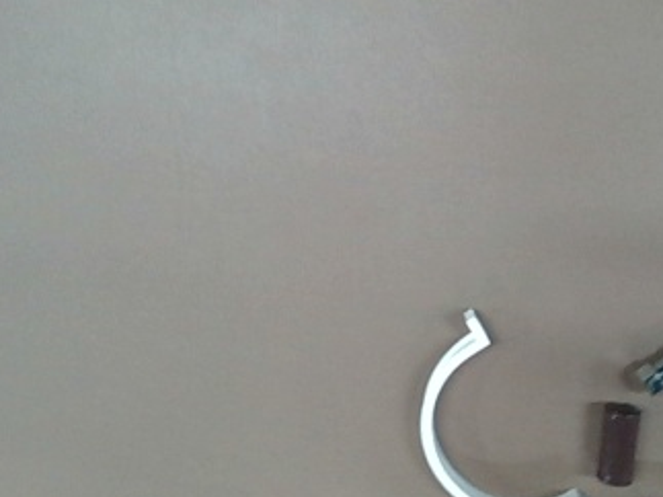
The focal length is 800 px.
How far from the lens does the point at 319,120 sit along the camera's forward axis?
0.63 m

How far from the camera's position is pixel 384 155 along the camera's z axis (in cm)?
62.6

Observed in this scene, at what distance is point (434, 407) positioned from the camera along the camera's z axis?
648mm

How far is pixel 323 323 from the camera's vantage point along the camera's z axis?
655 millimetres

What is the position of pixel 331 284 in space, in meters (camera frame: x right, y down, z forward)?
(0.002, 0.029, 0.649)

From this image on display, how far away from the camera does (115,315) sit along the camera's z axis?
685 millimetres

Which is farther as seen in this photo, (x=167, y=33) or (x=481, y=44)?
(x=167, y=33)

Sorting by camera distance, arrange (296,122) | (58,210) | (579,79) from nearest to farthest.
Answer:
(579,79)
(296,122)
(58,210)

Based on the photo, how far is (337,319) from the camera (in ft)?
2.14

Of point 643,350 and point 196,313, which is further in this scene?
point 196,313

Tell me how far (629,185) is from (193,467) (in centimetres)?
42.8

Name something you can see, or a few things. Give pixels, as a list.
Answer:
- white half ring (452, 479)

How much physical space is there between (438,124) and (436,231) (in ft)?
0.28

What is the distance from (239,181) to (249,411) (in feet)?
0.62

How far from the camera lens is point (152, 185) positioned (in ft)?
2.17

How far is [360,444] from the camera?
0.67 m

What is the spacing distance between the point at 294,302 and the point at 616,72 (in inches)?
12.29

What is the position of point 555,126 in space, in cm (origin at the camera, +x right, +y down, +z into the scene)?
(17.3, -9.5, 59.9)
